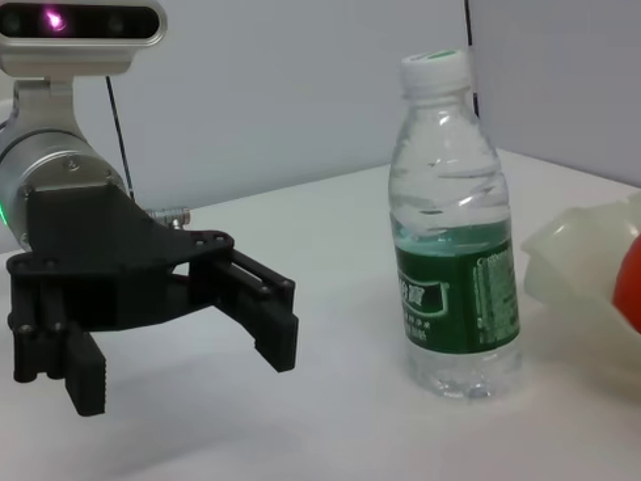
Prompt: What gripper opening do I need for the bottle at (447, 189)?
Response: Around 5.7 centimetres

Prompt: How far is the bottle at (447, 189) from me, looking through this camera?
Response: Around 38.8 centimetres

